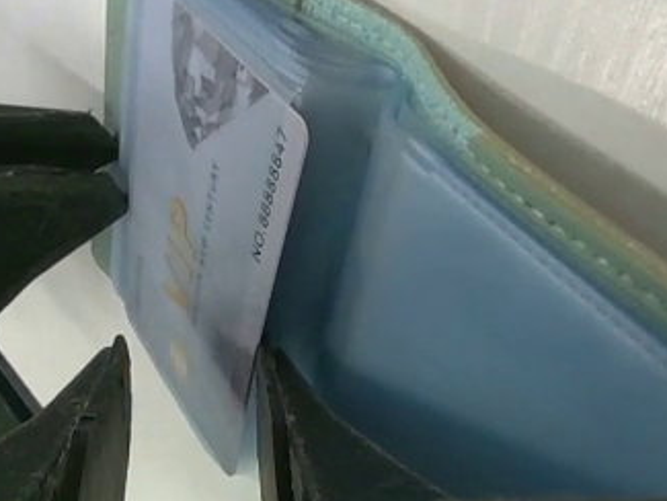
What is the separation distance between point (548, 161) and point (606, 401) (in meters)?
0.031

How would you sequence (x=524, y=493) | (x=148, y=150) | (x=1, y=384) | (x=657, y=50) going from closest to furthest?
(x=657, y=50) → (x=524, y=493) → (x=148, y=150) → (x=1, y=384)

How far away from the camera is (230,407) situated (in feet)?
0.534

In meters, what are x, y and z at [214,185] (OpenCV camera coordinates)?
(-0.022, -0.012, 0.146)

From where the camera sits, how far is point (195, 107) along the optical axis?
14.6cm

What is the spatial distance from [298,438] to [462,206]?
37mm

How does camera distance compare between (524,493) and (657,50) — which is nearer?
(657,50)

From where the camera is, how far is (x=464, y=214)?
4.32 inches

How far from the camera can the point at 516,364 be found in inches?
4.36

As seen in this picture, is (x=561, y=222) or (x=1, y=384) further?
(x=1, y=384)

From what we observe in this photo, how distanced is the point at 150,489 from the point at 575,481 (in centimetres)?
16.2

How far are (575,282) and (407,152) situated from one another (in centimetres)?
2.9

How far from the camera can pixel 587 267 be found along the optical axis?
0.100 m

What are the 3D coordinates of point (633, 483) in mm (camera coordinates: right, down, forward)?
(36, 28, 102)

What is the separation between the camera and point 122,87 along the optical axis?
0.570 feet

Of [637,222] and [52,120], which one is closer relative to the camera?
[637,222]

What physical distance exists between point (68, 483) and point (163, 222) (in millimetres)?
88

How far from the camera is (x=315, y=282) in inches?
5.44

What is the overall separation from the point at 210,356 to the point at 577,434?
80mm

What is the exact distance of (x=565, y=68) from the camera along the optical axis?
0.103 m

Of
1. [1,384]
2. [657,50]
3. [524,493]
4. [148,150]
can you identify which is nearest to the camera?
[657,50]

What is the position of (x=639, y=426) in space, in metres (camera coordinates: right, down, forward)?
(0.035, 0.020, 0.099)

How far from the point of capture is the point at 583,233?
0.101 m
